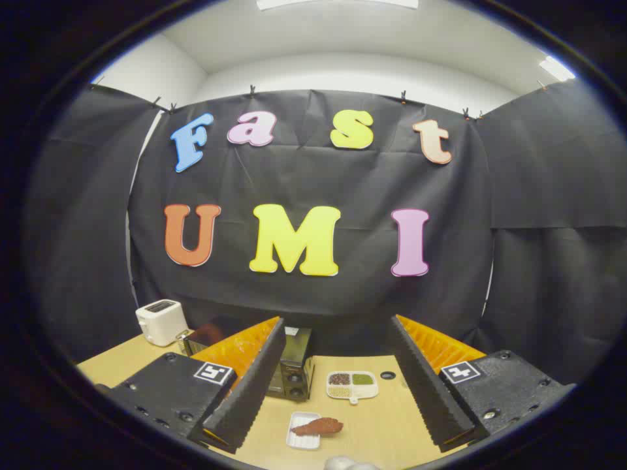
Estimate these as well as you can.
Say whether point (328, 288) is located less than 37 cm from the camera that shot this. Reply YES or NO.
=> NO
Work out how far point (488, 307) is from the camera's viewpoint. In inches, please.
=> About 27.2 in
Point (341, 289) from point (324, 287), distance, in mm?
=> About 66 mm
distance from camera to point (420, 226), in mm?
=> About 770 mm
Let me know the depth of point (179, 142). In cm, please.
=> About 87.2 cm
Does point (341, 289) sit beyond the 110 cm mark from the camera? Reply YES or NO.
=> NO
